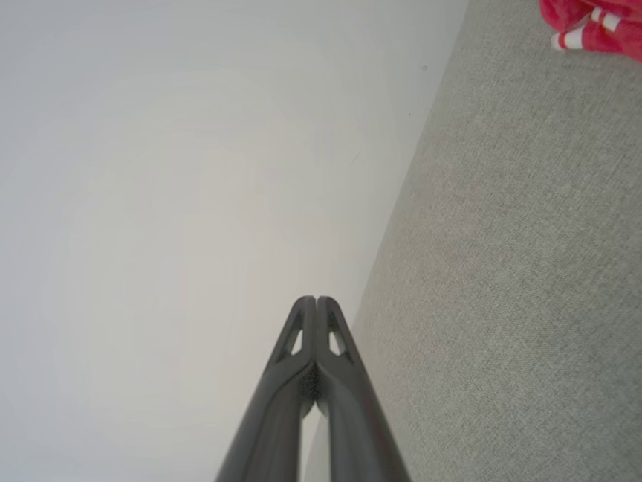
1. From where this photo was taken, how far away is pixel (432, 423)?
22.7 cm
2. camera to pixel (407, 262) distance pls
31.8 cm
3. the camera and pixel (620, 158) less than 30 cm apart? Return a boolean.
true
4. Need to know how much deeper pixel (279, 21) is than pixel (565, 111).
33.7 cm
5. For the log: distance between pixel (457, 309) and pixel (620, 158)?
11.5 cm
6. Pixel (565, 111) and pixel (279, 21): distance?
44.6 cm
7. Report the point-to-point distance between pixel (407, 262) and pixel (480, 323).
11.8 cm
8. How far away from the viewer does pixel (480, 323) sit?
20.4 cm
